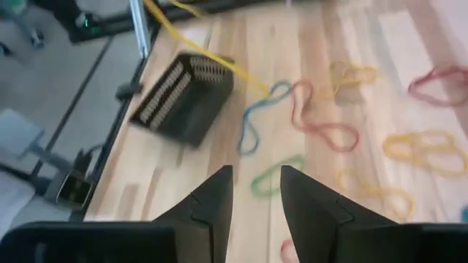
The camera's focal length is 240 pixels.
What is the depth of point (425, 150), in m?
0.269
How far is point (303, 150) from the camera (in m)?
0.309
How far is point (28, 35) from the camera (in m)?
2.555
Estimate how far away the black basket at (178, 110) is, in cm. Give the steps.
Actual span: about 14.4 cm
Edge pixels: (163, 134), (209, 58)
Span in pixels = sqrt((209 - 163)^2 + (134 - 58)^2) = 89 px
Depth = focal length * actual span / span in pixels = 240 * 14.4 / 89 = 38.8 cm
